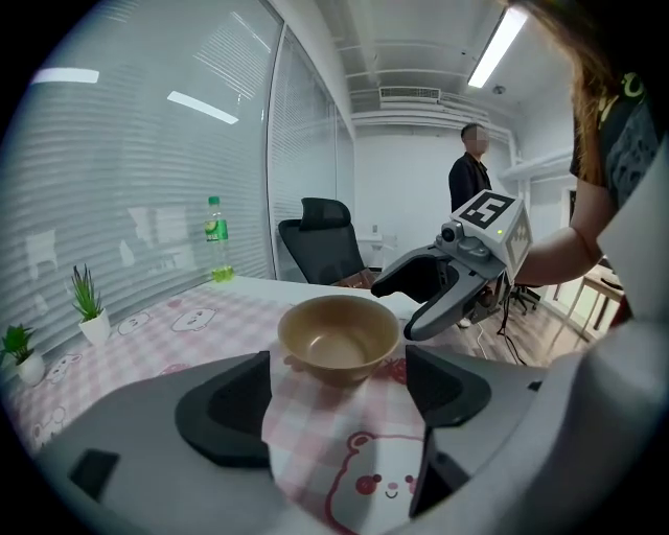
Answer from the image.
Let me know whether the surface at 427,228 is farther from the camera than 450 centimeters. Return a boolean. False
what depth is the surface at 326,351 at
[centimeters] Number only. 16.9
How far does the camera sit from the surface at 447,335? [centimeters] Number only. 18.7
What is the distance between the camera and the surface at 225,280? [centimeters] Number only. 40.3
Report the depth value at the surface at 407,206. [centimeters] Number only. 244.7
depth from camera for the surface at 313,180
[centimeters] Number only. 104.5
